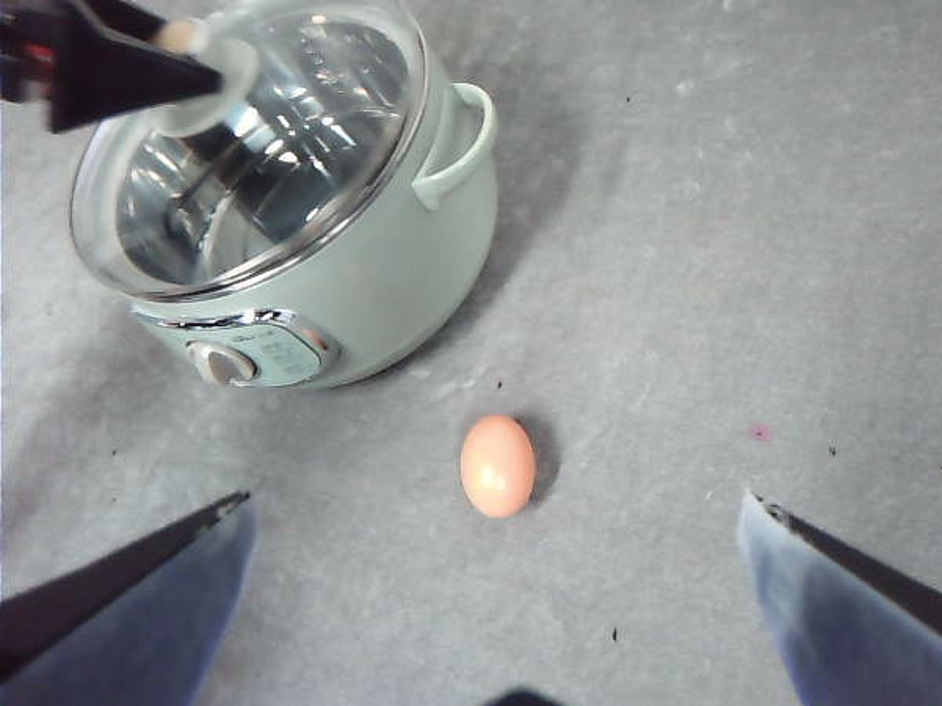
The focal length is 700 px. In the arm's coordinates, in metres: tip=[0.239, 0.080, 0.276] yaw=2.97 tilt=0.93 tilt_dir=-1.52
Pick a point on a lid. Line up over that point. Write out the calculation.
Lid: pixel (204, 192)
Where the gripper would land: (659, 683)
Offset right in the image ≈ -0.267 m
Offset up in the image ≈ 0.304 m
Image right, in the arm's axes = (cos(yaw), sin(yaw)) = (cos(2.97), sin(2.97)) = (-0.985, 0.171)
Image up, in the arm's axes = (-sin(yaw), cos(yaw)) = (-0.171, -0.985)
Move = offset right * image right + offset up * image up = -0.267 * (-0.985, 0.171) + 0.304 * (-0.171, -0.985) = (0.211, -0.345) m
Target = tip + move = (0.239, 0.080) + (0.211, -0.345) = (0.450, -0.265) m
Distance to move = sqrt(0.211^2 + (-0.345)^2) = 0.404 m
Already lined up (within 0.02 m)? 0.404 >= 0.02, so no
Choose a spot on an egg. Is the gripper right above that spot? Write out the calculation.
Egg: pixel (496, 458)
Where the gripper would land: (659, 683)
Offset right in the image ≈ -0.073 m
Offset up in the image ≈ 0.109 m
Image right, in the arm's axes = (cos(yaw), sin(yaw)) = (cos(2.97), sin(2.97)) = (-0.985, 0.171)
Image up, in the arm's axes = (-sin(yaw), cos(yaw)) = (-0.171, -0.985)
Move = offset right * image right + offset up * image up = -0.073 * (-0.985, 0.171) + 0.109 * (-0.171, -0.985) = (0.053, -0.120) m
Target = tip + move = (0.239, 0.080) + (0.053, -0.120) = (0.292, -0.040) m
Distance to move = sqrt(0.053^2 + (-0.120)^2) = 0.131 m
Lined up (within 0.02 m)? 0.131 >= 0.02, so no
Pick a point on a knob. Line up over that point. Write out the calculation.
Knob: pixel (221, 364)
Where the gripper would land: (659, 683)
Offset right in the image ≈ -0.224 m
Offset up in the image ≈ 0.165 m
Image right, in the arm's axes = (cos(yaw), sin(yaw)) = (cos(2.97), sin(2.97)) = (-0.985, 0.171)
Image up, in the arm's axes = (-sin(yaw), cos(yaw)) = (-0.171, -0.985)
Move = offset right * image right + offset up * image up = -0.224 * (-0.985, 0.171) + 0.165 * (-0.171, -0.985) = (0.192, -0.201) m
Target = tip + move = (0.239, 0.080) + (0.192, -0.201) = (0.431, -0.121) m
Distance to move = sqrt(0.192^2 + (-0.201)^2) = 0.278 m
Already lined up (within 0.02 m)? 0.278 >= 0.02, so no
